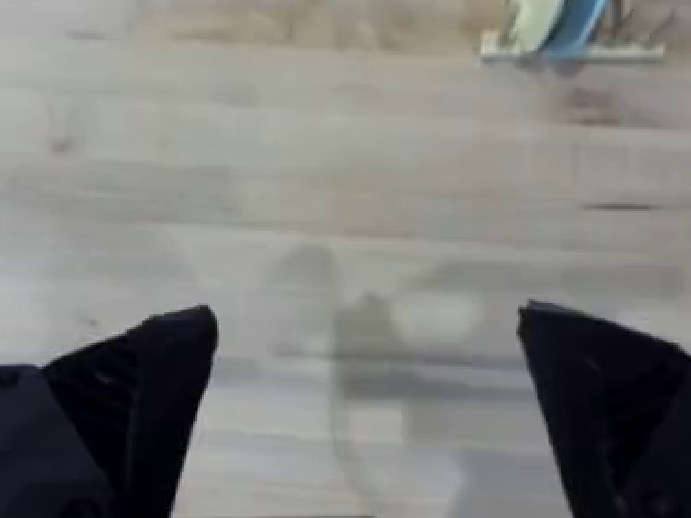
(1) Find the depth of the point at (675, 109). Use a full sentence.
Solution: Relative to the camera, the point at (675, 109) sits at a depth of 47.8 centimeters.
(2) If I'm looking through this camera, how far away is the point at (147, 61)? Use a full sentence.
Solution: The distance between the camera and the point at (147, 61) comes out to 49.9 centimeters.
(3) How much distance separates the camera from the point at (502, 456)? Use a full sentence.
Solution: Seen from the camera, the point at (502, 456) lies at a depth of 46.9 centimeters.
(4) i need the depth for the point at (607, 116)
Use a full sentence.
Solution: The distance between the camera and the point at (607, 116) comes out to 48.0 centimeters.
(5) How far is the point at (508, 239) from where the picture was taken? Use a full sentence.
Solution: The point at (508, 239) appears at a camera distance of 47.8 centimeters.
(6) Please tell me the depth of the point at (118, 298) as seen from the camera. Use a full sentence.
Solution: By my estimate, the point at (118, 298) is 48.9 centimeters from the camera.
